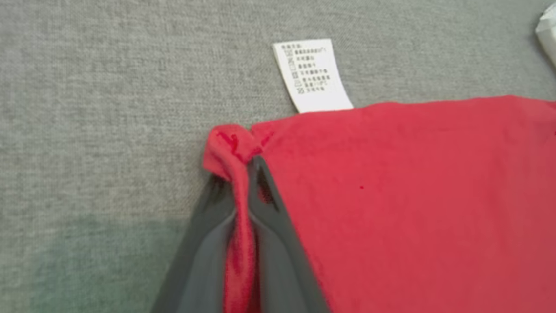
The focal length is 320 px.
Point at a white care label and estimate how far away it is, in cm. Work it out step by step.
Position in the image: (312, 76)
Edges: (300, 40), (324, 111)
Apparent size = √((324 - 300)² + (111 - 40)²) = 75 px
Real size ≈ 3.1 cm
Distance from the camera = focal length × real size / apparent size = 320 × 3.1 / 75 = 13.2 cm
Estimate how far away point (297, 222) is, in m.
0.099
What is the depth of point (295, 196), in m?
0.102
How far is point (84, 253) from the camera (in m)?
0.080
